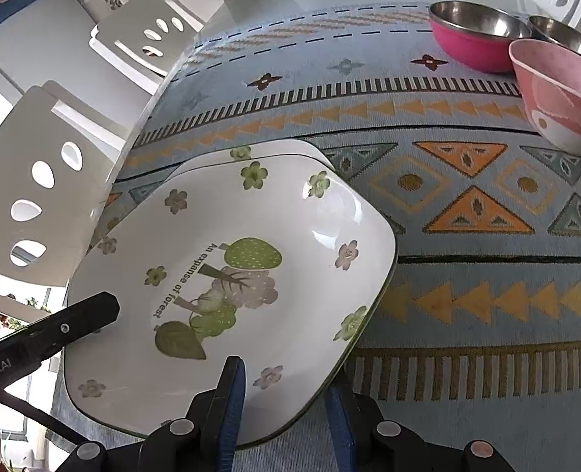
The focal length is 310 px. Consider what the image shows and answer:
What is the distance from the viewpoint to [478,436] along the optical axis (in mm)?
125

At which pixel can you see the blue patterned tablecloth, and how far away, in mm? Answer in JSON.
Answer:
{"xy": [505, 244], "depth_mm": 178}

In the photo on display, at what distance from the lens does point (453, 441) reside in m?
0.13

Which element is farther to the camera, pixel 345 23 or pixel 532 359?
pixel 345 23

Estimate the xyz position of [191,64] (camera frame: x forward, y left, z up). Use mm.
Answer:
(477, 168, 312)

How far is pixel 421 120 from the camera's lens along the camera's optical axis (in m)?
0.25

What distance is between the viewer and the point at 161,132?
37.3 centimetres

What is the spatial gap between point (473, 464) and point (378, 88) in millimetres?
324

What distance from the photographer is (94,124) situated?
44.0 cm

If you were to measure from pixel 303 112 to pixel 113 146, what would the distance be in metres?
0.37

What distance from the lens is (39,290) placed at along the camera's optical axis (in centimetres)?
34.3

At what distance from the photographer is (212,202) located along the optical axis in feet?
0.65

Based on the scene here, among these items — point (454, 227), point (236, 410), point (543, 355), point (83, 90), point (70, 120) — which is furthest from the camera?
point (83, 90)

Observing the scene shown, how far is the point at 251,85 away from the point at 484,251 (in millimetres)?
320

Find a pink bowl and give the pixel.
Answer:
(576, 96)

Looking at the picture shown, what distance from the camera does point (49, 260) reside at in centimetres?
35.1

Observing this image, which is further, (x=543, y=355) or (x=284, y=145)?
(x=284, y=145)

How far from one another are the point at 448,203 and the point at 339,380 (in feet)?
0.54

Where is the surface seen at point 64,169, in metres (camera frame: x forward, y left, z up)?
(0.392, 0.349, 0.122)

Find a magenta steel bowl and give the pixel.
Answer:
(474, 34)
